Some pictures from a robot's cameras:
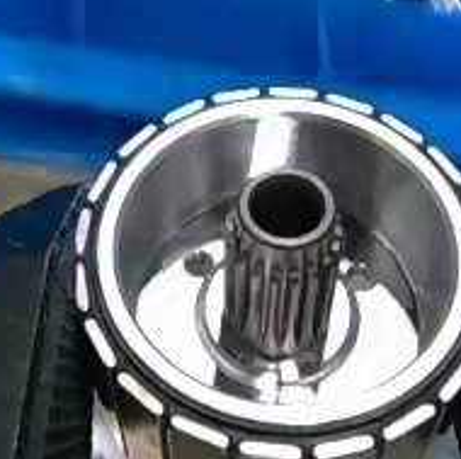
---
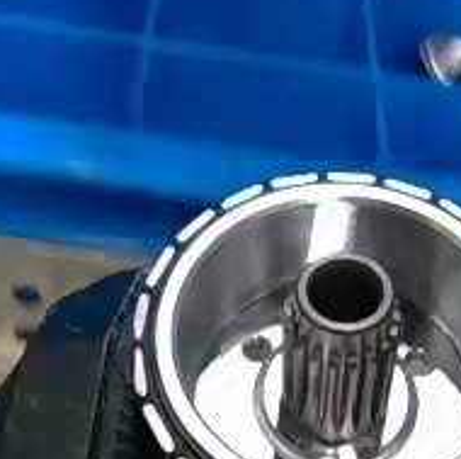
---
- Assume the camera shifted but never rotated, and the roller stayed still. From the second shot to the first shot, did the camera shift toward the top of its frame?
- No
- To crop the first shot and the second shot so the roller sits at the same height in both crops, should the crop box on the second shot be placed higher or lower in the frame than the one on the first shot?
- Lower
